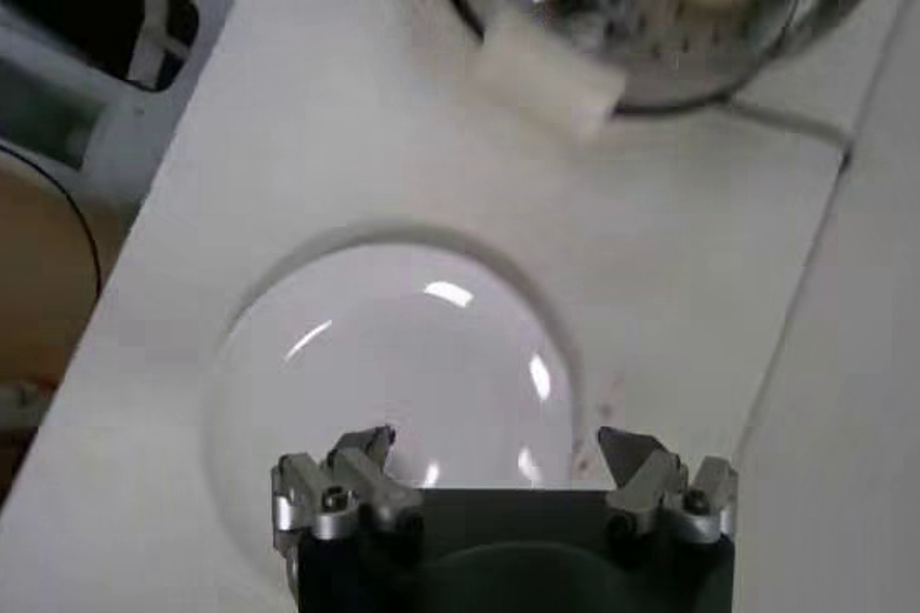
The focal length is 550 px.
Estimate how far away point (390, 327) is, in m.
0.47
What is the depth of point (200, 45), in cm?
91.3
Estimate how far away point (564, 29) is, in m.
0.35
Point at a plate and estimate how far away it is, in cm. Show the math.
Pixel: (397, 367)
Opposite edges: (223, 406), (555, 349)
Size in the image = √((555 - 223)² + (406 - 349)²) = 337 px
Real size ≈ 28.2 cm
Depth = focal length · real size / size in the image = 550 · 28.2 / 337 = 46.0 cm
